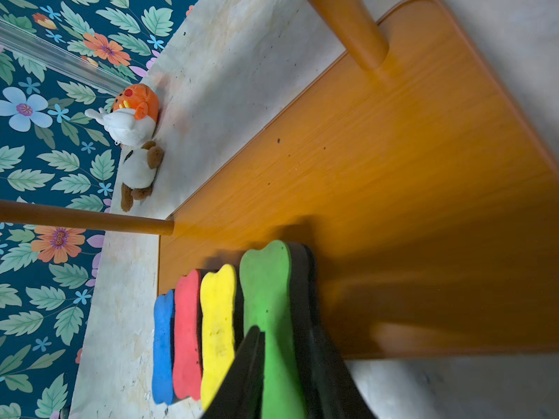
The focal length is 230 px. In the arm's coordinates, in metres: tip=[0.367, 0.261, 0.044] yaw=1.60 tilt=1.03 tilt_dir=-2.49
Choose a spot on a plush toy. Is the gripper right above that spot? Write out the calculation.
Plush toy: pixel (142, 162)
Going straight down, the gripper lands at: (288, 336)
Gap right in the image: about -0.284 m
Gap up in the image: about 0.175 m
Image right, in the arm's axes = (cos(yaw), sin(yaw)) = (cos(1.60), sin(1.60)) = (-0.029, 1.000)
Image up, in the arm's axes = (-sin(yaw), cos(yaw)) = (-1.000, -0.029)
Move = gap right * image right + gap up * image up = -0.284 * (-0.029, 1.000) + 0.175 * (-1.000, -0.029) = (-0.167, -0.289) m
Goal = tip + move = (0.367, 0.261) + (-0.167, -0.289) = (0.200, -0.028) m
Length of the move = sqrt((-0.167)^2 + (-0.289)^2) = 0.334 m
Lined up (within 0.02 m)? 0.334 >= 0.02, so no
